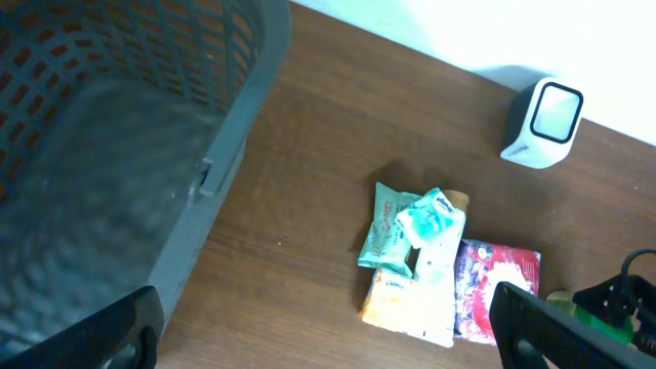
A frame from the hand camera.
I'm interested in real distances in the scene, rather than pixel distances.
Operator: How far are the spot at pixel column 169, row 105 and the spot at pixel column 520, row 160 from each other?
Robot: About 0.56 m.
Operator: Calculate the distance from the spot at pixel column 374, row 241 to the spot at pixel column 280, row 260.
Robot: Around 0.14 m, point to point.
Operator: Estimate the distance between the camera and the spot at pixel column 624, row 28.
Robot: Its depth is about 0.44 m.
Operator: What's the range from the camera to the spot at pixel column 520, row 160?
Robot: Roughly 0.56 m.
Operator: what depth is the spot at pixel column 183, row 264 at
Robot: Approximately 0.21 m.
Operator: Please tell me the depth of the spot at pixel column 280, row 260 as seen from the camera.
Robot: Estimated at 0.47 m.
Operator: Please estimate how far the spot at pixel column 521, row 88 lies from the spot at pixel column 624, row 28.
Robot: About 0.17 m.
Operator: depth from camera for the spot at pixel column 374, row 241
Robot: The depth is 0.47 m.
